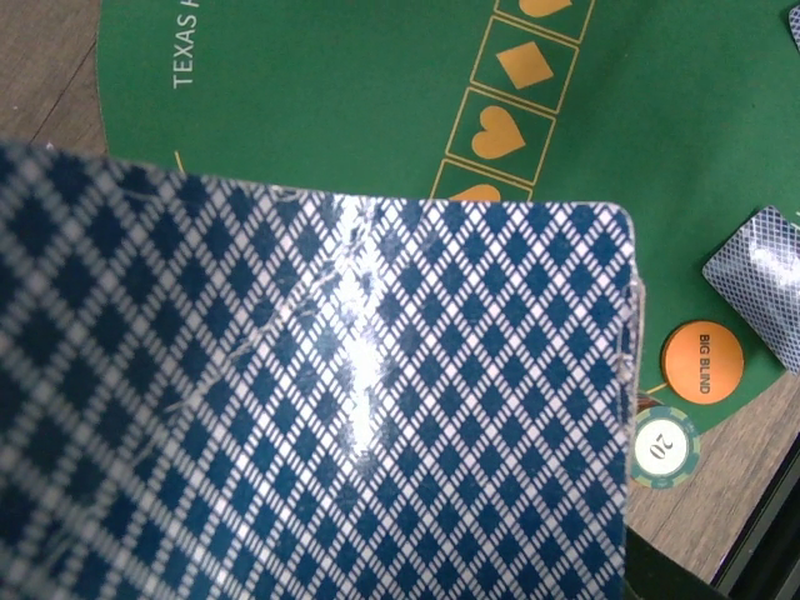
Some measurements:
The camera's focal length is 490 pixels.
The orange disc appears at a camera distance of 28.5 centimeters.
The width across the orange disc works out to 5.0 centimeters.
